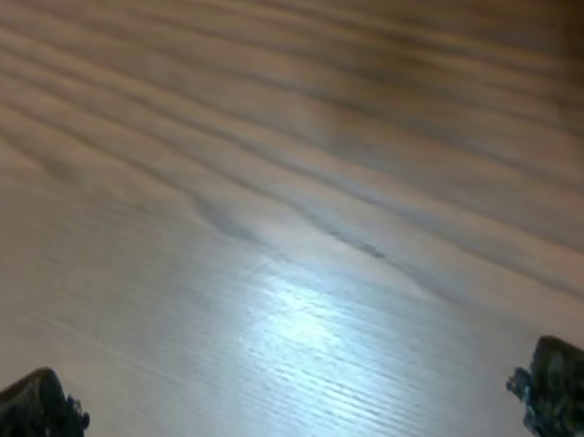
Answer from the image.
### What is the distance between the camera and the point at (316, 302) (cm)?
Its depth is about 18.5 centimetres.

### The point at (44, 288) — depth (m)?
Maybe 0.228 metres.

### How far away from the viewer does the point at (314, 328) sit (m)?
About 0.188 metres from the camera.

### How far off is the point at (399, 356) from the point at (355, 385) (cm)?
2.3 centimetres or so.

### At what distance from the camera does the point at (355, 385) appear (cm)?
Roughly 18.8 centimetres.

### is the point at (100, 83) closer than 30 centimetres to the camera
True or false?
true

